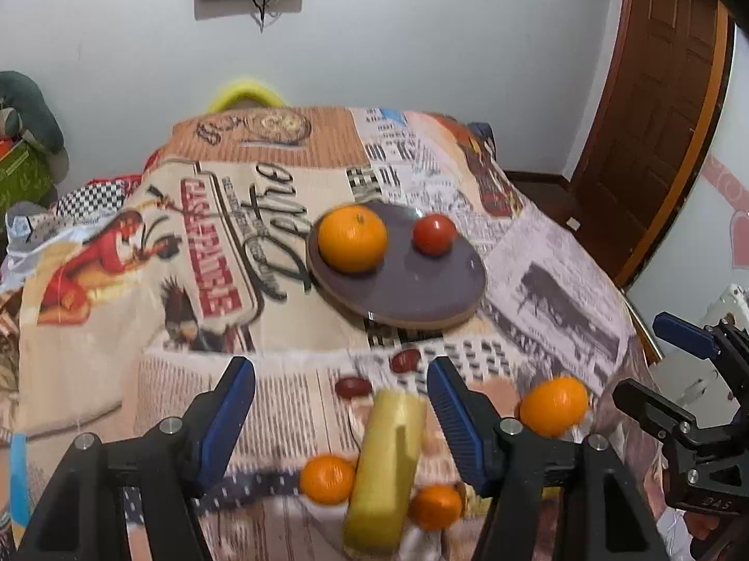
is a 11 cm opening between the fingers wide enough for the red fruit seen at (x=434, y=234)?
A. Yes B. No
A
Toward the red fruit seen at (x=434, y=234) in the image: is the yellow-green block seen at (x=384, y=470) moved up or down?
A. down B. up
B
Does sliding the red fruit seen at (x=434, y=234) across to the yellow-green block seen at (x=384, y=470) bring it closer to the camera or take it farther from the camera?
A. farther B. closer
B
